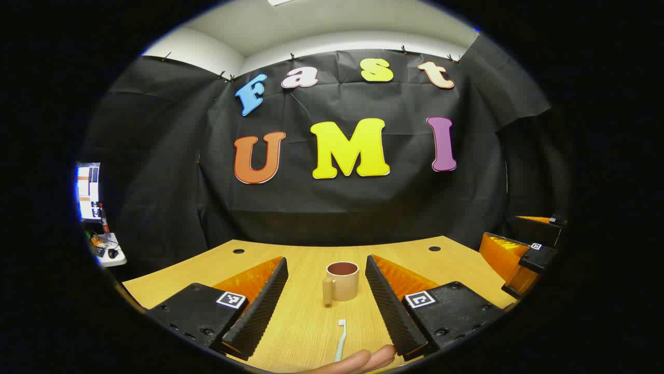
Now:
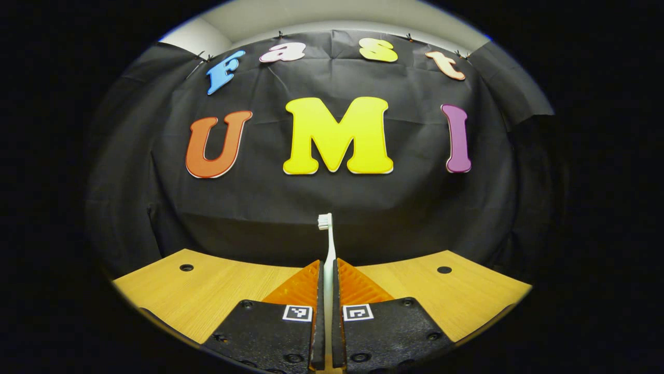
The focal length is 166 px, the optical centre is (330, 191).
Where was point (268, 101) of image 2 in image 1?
[295, 123]
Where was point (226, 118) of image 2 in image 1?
[265, 137]
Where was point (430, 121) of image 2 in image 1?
[419, 131]
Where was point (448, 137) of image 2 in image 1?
[434, 144]
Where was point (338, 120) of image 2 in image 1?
[348, 138]
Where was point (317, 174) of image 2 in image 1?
[336, 177]
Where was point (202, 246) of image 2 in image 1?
[247, 236]
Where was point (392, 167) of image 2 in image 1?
[389, 170]
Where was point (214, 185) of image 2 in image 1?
[260, 188]
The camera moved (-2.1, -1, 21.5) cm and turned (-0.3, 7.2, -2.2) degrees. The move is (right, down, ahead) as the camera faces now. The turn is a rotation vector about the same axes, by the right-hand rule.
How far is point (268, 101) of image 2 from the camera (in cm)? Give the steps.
Match in image 1: (295, 123)
Lens distortion: too large to triangulate
Estimated depth ≈ 48.0 cm
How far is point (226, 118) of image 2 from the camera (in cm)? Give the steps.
Match in image 1: (265, 137)
Lens distortion: too large to triangulate
Estimated depth ≈ 46.5 cm
